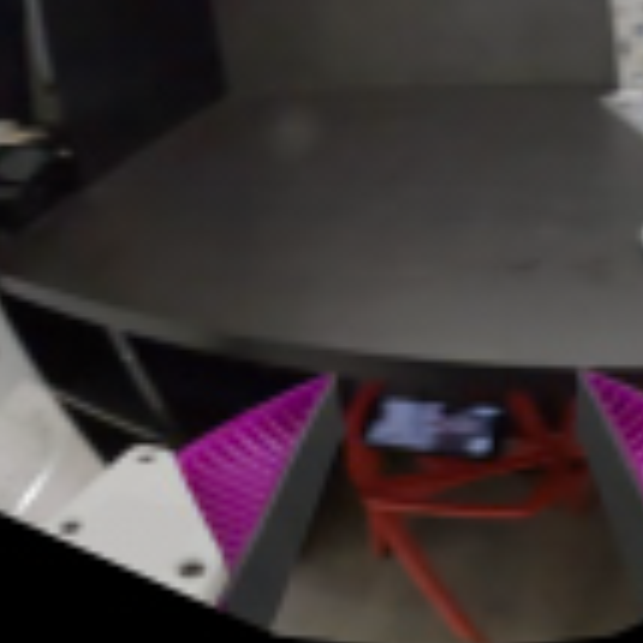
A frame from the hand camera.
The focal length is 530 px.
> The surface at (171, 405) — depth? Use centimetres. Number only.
96.6
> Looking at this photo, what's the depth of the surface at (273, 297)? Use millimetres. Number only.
403
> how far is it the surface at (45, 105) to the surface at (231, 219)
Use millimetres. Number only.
384
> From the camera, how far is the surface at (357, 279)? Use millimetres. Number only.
399
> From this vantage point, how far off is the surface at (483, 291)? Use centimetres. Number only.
35.3
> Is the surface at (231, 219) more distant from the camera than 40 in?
no
